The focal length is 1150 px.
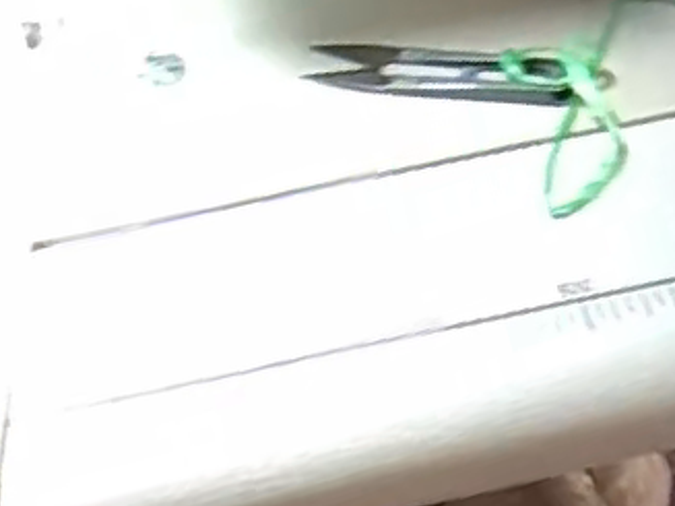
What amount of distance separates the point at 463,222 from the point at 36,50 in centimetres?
17.8

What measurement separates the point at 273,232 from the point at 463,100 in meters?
0.09

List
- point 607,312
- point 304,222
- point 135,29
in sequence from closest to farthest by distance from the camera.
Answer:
point 607,312, point 304,222, point 135,29

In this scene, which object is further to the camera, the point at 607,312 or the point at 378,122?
the point at 378,122

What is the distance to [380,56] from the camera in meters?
0.44

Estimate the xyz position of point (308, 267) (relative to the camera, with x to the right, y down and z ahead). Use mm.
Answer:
(-10, 5, 395)

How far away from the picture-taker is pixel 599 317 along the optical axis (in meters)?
0.36

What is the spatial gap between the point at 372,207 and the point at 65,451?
0.429ft

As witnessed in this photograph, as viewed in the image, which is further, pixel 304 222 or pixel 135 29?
pixel 135 29

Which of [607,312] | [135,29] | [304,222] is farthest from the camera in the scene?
[135,29]

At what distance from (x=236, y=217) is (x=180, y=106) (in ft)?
0.18

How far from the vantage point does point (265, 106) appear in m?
0.43

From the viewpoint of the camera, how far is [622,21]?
429mm

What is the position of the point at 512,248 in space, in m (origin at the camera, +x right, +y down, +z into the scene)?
(0.059, -0.001, 0.385)

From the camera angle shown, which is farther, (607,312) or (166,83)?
(166,83)

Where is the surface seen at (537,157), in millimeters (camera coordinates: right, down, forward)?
(70, -33, 401)

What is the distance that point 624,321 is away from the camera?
362 millimetres

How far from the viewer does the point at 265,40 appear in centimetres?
44.8

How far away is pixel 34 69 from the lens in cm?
43.9

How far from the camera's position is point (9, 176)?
0.41m

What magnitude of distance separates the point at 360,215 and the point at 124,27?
0.13m

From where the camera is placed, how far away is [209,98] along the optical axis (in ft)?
1.43

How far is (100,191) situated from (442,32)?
0.465 ft
